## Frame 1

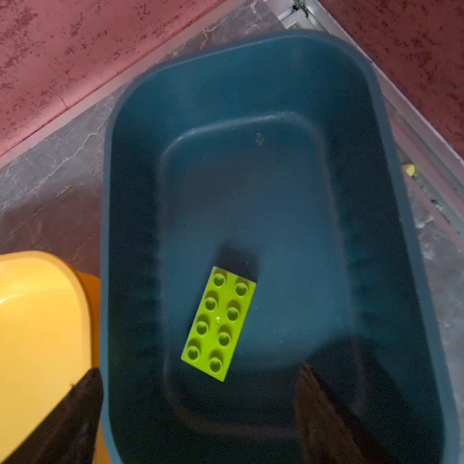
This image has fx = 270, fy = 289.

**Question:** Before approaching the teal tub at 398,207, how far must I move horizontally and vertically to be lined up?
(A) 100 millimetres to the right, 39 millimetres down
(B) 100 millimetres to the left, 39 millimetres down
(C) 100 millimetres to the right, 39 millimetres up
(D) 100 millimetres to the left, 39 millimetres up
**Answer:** (C)

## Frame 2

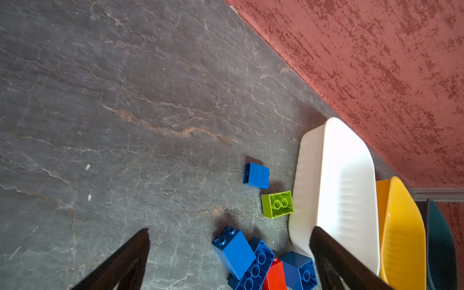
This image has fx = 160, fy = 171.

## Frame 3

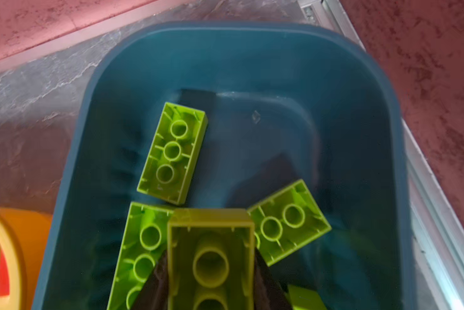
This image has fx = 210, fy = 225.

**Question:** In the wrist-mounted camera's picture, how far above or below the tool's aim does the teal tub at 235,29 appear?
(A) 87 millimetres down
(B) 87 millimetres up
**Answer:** (B)

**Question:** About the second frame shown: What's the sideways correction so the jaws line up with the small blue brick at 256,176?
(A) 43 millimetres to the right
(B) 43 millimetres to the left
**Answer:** (A)

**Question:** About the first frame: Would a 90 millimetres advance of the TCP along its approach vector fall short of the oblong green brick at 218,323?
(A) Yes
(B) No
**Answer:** (B)

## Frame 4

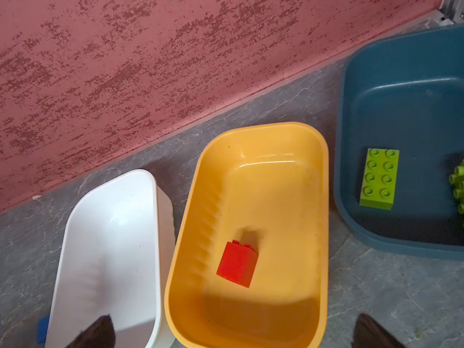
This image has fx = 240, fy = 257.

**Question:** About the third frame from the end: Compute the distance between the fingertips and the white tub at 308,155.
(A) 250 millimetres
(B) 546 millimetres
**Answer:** (A)

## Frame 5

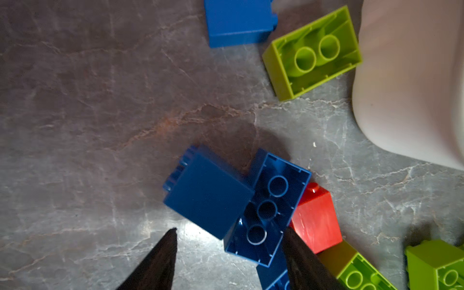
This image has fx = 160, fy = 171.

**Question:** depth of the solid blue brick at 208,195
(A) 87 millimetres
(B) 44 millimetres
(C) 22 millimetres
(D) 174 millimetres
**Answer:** (A)

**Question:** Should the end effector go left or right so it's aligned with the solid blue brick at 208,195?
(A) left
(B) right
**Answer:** (A)

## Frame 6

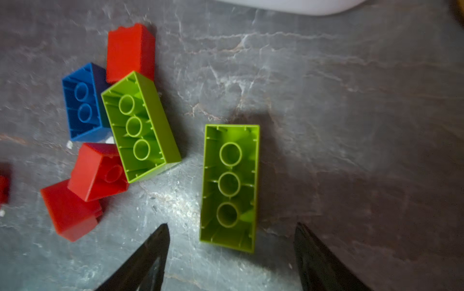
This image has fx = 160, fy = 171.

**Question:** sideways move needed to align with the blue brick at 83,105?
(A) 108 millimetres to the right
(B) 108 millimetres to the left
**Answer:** (B)

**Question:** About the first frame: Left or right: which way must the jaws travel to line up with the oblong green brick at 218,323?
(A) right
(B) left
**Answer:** (A)

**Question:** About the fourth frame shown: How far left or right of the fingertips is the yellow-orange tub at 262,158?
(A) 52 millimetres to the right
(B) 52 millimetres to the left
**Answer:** (A)

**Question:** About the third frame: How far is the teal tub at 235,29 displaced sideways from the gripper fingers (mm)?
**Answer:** 18 millimetres to the right

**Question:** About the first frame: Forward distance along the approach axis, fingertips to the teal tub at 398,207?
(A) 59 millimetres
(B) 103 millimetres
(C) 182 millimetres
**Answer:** (A)

